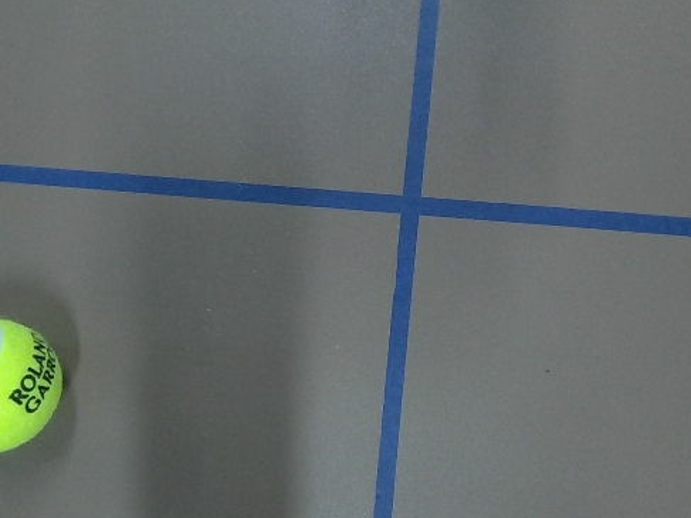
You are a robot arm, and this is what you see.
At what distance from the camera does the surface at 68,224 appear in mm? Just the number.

368

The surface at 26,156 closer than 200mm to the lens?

No

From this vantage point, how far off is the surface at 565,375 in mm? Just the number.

361

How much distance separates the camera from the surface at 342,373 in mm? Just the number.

364

